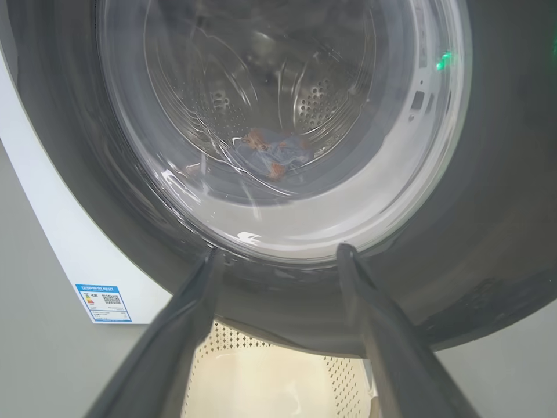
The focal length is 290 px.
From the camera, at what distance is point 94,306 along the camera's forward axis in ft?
1.62

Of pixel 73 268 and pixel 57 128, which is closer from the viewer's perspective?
pixel 57 128

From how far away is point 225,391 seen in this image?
0.48 m

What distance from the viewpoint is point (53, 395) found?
438 mm

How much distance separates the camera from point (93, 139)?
29.7 centimetres

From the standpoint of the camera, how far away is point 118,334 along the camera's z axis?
533 mm

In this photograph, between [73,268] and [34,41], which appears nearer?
[34,41]

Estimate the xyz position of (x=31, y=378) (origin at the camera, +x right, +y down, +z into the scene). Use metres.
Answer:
(-0.406, 0.279, 0.455)

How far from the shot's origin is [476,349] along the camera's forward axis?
56.1 cm

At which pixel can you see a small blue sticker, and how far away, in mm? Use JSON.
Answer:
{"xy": [106, 301], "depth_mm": 485}

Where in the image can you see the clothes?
(270, 154)

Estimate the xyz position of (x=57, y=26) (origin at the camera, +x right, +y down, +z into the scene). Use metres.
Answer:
(-0.195, -0.161, 0.239)

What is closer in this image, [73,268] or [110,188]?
[110,188]

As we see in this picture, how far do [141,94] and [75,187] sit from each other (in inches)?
4.97

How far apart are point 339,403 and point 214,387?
0.695 feet

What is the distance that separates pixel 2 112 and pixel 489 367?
2.831 feet

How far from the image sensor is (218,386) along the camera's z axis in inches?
19.06

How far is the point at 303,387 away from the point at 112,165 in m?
0.46

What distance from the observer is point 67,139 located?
11.17 inches
